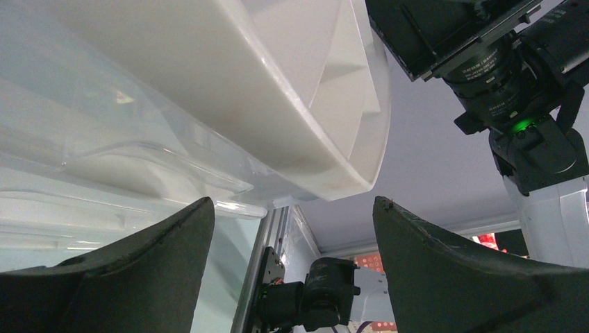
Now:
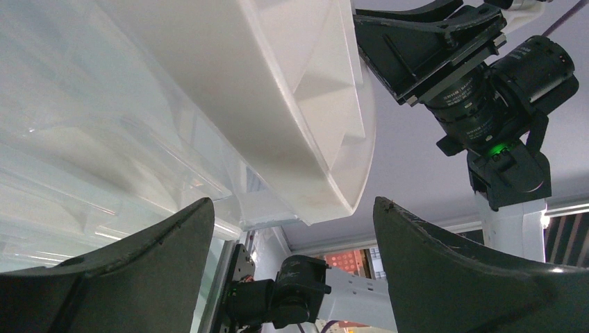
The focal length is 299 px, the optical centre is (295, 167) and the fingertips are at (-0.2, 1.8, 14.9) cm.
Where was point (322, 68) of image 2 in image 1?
[336, 57]
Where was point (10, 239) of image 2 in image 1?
[61, 238]
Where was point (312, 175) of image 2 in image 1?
[331, 169]
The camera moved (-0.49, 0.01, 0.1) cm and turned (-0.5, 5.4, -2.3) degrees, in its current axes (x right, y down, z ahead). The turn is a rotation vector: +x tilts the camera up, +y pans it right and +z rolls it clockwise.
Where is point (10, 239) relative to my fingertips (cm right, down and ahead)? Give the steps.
In image 1: (61, 238)
Lens distortion: small
Without the rotation = (61, 238) rotated by (0.5, -5.4, 2.3) degrees = (9, 230)
Shift in y = 230 − 239 = -9 px, too small to triangulate
Estimated depth ≈ 19.9 cm
Right of the camera ≈ -19.2 cm
Down from the camera ≈ 4.8 cm
From the fingertips = (right, down, depth) − fingertips = (-19.2, 4.8, 19.9) − (-0.2, 1.8, 14.9) = (-19.0, 3.0, 5.0) cm
Would closing now pinch that exact spot? no
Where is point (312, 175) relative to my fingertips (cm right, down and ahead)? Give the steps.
In image 1: (331, 169)
Lens distortion: small
Without the rotation = (331, 169) rotated by (0.5, -5.4, 2.3) degrees = (303, 167)
Shift in x = 303 − 312 = -9 px, too small to triangulate
Estimated depth ≈ 13.2 cm
Right of the camera = (x − centre x) × depth / focal length = (312 − 295) × 13.2 / 299 = 0.8 cm
Down from the camera = (y − centre y) × depth / focal length = (175 − 167) × 13.2 / 299 = 0.4 cm
From the fingertips = (right, down, depth) − fingertips = (0.8, 0.4, 13.2) − (-0.2, 1.8, 14.9) = (1.0, -1.4, -1.7) cm
Would closing now pinch that exact spot? no
